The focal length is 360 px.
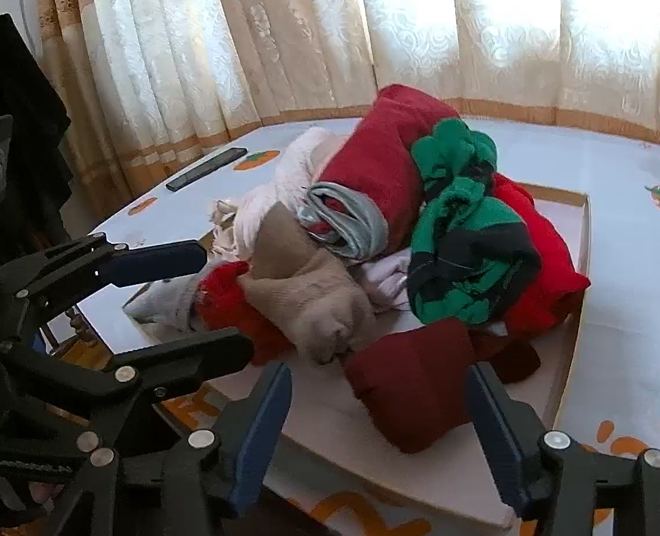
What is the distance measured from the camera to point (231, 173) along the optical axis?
59.2cm

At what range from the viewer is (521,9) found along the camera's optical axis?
1.224 ft

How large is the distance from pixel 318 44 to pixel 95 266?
2.120ft

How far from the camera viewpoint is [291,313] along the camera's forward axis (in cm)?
18.6

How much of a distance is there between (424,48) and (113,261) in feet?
1.88

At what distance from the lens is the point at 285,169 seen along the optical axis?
0.36 m

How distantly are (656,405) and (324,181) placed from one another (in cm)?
24.2

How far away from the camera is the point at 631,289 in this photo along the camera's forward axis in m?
0.19

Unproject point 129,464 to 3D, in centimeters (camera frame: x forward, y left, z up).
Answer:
(7.1, 5.3, -4.9)

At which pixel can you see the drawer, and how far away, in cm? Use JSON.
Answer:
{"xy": [407, 475], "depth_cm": 15.1}

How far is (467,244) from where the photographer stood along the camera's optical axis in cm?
17.0

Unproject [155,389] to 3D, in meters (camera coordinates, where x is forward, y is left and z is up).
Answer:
(0.113, 0.063, -0.042)

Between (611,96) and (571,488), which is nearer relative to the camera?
(571,488)

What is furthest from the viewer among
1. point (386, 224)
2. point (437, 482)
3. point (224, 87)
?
point (224, 87)

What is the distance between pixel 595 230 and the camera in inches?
9.94

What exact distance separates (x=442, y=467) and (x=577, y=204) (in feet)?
0.84

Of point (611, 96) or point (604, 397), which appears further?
point (611, 96)

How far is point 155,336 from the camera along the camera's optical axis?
281mm
